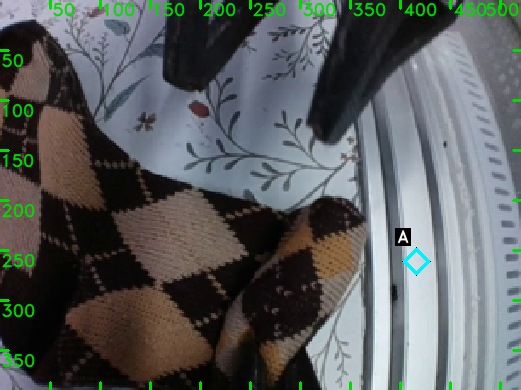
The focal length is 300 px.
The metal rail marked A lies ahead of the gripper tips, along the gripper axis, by 4.4 centimeters.
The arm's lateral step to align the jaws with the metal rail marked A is 6.8 centimeters right.
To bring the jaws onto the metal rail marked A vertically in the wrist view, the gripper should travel 0.7 centimeters up.
